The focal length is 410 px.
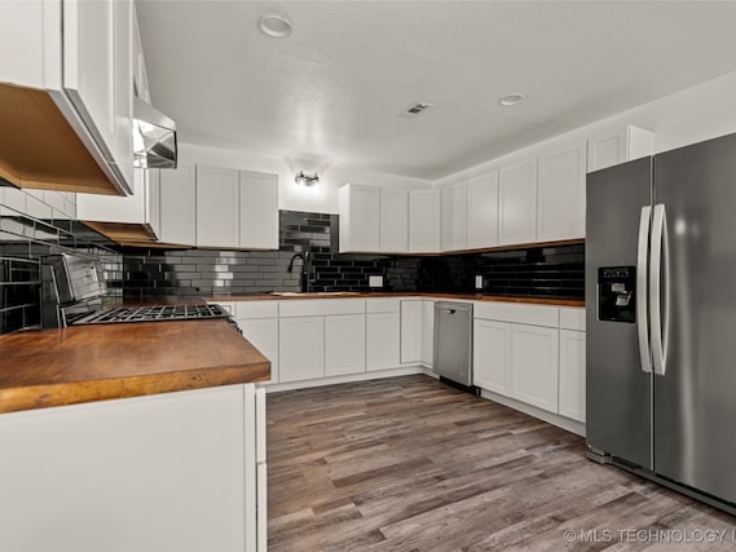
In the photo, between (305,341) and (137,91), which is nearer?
(137,91)

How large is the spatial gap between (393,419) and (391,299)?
1498 millimetres

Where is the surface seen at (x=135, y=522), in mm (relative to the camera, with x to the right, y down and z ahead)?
(-477, 507, 873)

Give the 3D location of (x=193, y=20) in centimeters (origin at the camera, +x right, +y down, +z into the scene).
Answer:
(-86, -127, 210)

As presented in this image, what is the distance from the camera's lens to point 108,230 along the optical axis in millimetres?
2682

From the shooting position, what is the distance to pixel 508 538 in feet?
5.57

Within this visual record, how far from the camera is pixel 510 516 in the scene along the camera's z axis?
185 centimetres

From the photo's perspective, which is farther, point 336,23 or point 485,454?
point 485,454

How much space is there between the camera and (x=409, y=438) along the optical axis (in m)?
2.74

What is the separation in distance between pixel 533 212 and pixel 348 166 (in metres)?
2.24

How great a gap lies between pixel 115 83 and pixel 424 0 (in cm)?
149

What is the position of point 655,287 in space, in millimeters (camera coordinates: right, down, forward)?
(1443, 59, 2013)

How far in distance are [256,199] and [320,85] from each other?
5.15 ft

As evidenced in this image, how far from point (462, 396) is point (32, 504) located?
10.9 ft

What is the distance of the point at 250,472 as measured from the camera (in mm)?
982

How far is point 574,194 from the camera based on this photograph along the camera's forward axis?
3.08 m

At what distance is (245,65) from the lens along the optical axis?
253 cm

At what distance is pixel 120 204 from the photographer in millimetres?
2118

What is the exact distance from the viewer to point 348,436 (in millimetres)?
2804

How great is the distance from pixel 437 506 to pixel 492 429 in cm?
109

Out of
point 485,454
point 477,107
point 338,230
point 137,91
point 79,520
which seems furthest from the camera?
point 338,230

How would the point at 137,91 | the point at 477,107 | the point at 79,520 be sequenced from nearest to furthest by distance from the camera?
the point at 79,520, the point at 137,91, the point at 477,107
